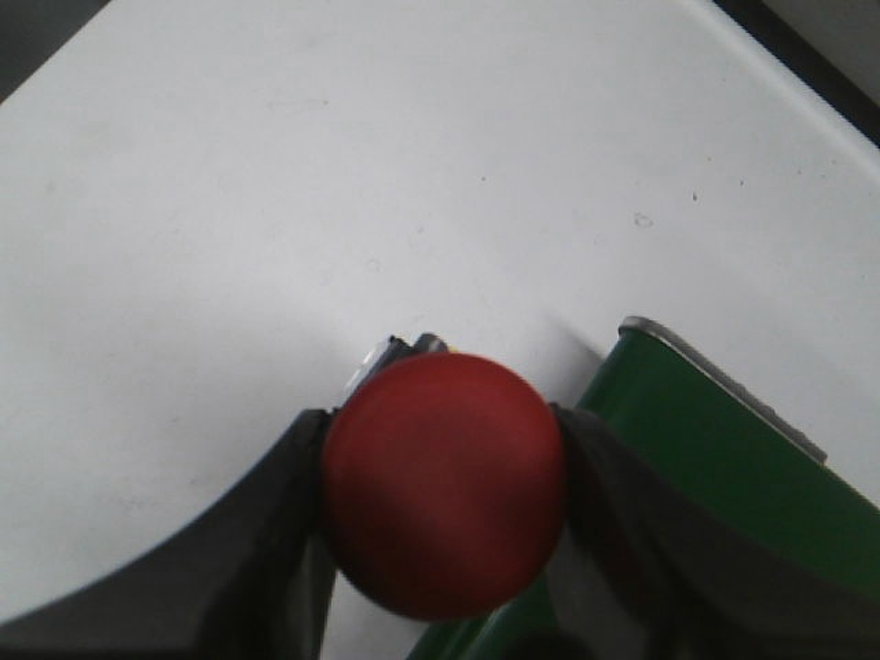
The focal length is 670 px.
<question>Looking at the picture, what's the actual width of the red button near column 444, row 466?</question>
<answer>It's about 1.5 inches across.</answer>
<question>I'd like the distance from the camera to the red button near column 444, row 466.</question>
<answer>Somewhere near 4.0 inches.</answer>
